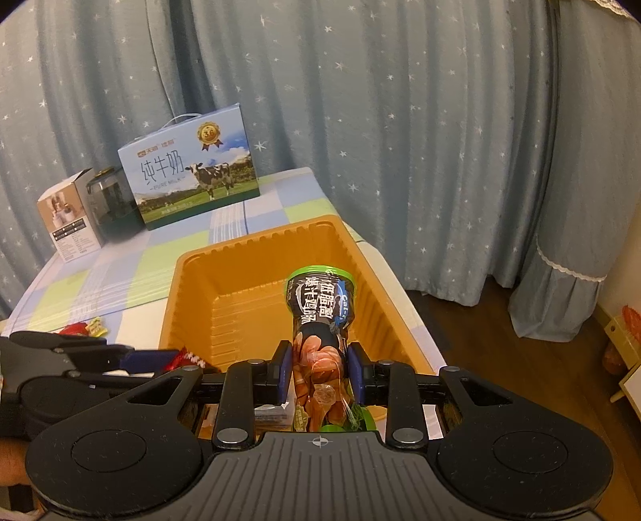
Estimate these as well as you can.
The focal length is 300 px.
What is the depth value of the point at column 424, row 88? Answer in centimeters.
76.2 centimeters
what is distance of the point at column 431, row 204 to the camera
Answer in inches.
41.6 inches
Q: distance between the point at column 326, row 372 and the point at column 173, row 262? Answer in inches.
17.3 inches
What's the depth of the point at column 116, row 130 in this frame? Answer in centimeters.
65.6 centimeters
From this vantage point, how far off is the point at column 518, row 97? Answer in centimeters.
75.6 centimeters
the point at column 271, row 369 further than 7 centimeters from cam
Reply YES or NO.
YES
